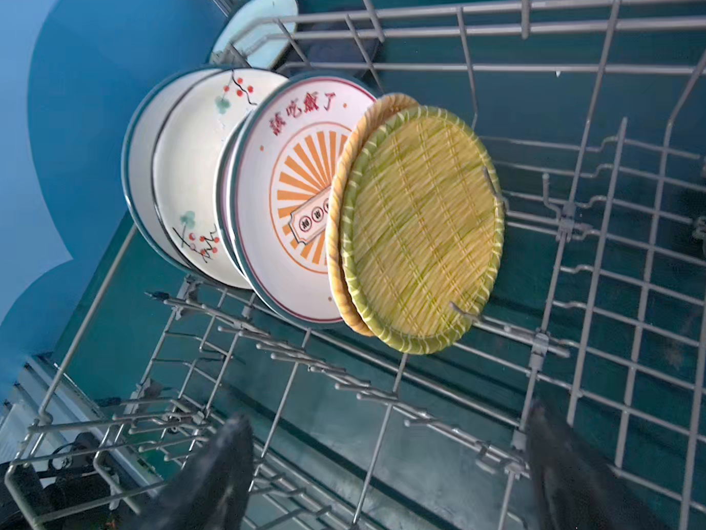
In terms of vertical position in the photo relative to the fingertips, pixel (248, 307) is further up.
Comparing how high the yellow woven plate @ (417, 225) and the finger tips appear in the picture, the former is higher.
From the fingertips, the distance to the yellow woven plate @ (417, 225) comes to 0.191m.
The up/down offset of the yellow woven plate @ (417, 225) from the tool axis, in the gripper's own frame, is 0.034m down.
